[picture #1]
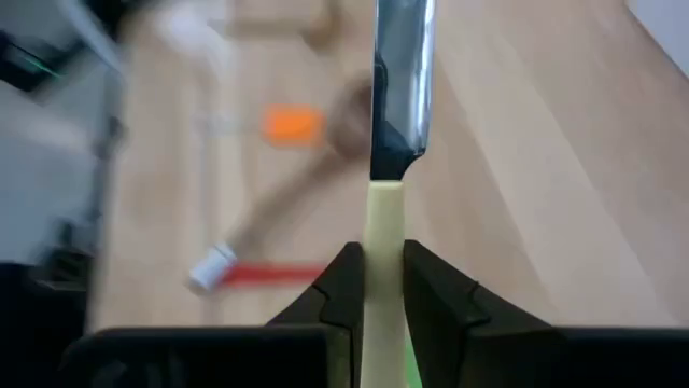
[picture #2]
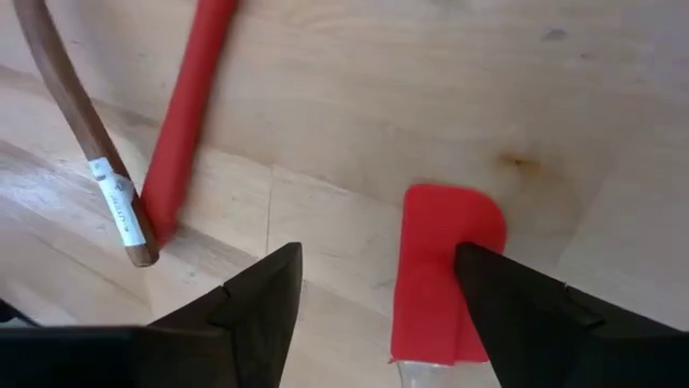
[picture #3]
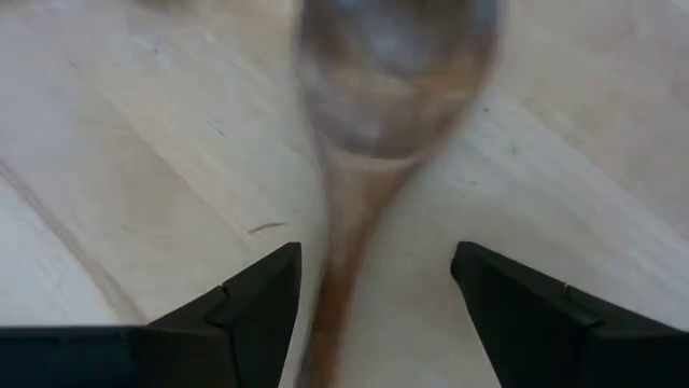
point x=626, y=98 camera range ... 0.089 meters
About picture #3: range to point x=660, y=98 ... 0.089 meters
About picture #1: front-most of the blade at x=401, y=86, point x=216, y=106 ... the blade at x=401, y=86
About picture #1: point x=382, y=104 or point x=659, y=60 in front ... point x=382, y=104
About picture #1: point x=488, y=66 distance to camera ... 0.248 meters
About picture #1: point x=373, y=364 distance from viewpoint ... 0.104 meters
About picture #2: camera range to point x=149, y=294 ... 0.152 meters
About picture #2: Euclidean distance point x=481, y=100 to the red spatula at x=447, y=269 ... 0.047 meters
